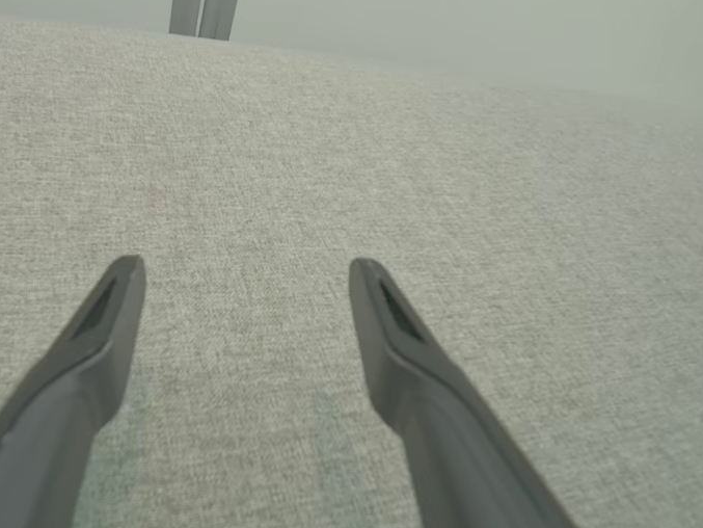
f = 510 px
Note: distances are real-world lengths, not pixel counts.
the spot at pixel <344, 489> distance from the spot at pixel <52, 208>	115 millimeters.
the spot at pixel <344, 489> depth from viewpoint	119 millimeters.
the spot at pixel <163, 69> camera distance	237 millimeters.
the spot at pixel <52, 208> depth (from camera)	141 millimeters.
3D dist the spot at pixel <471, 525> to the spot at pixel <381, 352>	29 millimeters.
